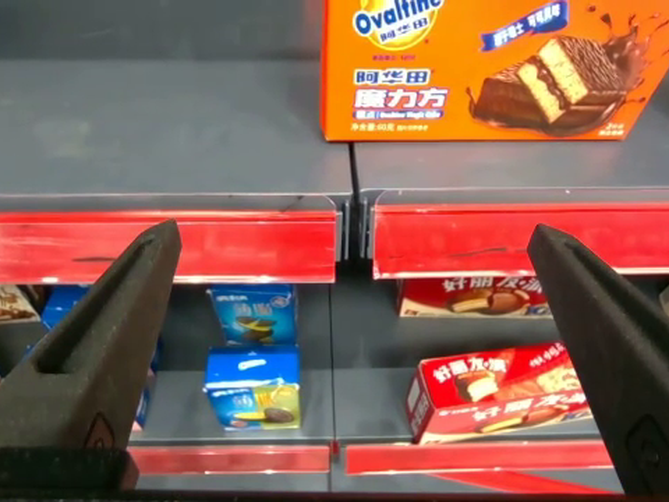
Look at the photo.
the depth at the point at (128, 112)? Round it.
11 in
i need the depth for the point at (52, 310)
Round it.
22 in
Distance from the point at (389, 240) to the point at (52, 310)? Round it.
20 in
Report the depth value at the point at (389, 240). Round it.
9 in
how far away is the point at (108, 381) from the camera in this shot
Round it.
3 in
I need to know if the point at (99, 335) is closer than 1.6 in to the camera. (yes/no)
no
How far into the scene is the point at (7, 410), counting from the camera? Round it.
3 in
